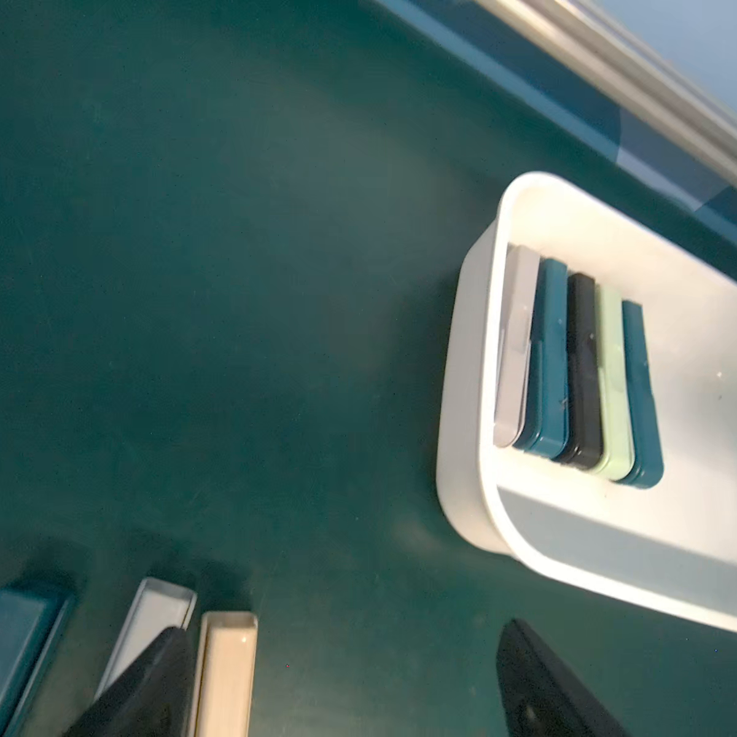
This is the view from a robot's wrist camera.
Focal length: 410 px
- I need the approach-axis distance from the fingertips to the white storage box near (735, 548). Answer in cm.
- About 18.7 cm
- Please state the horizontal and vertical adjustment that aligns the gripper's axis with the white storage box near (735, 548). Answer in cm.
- 33.1 cm right / 18.5 cm down
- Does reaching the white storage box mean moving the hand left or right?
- Right
